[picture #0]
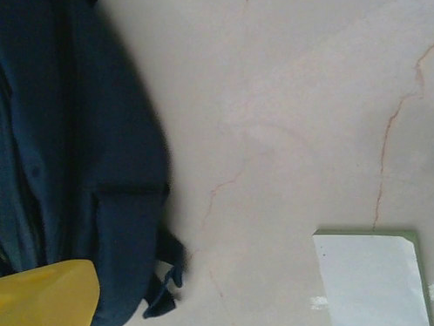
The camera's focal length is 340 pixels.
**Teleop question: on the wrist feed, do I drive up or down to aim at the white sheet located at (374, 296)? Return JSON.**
{"answer": "down"}

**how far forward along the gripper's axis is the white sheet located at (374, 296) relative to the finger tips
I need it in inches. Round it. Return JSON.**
{"answer_in": 2}

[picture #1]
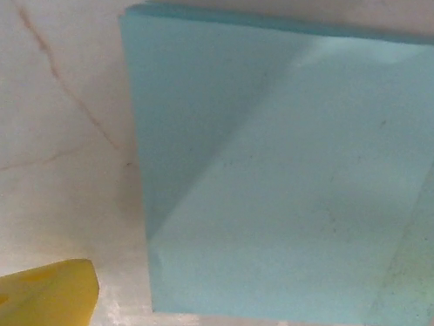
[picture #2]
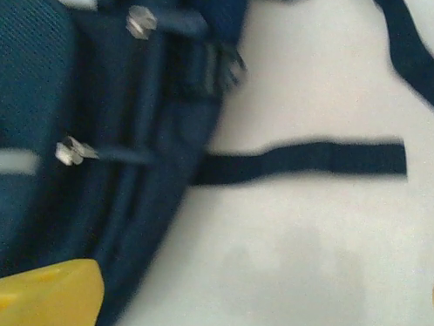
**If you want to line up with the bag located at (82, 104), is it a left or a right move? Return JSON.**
{"answer": "left"}

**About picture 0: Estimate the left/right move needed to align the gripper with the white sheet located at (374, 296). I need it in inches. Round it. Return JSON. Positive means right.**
{"right_in": 2}

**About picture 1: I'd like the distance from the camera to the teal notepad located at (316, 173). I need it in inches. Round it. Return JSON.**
{"answer_in": 3}

